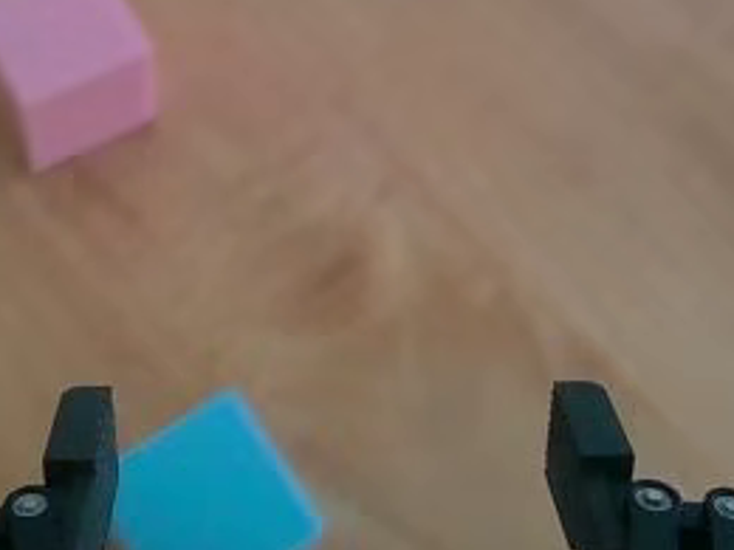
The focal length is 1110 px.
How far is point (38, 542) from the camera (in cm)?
13.7
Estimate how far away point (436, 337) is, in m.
0.240
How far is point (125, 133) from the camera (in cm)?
26.0
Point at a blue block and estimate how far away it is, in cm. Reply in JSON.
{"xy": [213, 506], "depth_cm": 19.1}
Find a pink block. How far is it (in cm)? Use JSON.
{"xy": [66, 57], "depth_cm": 23.4}
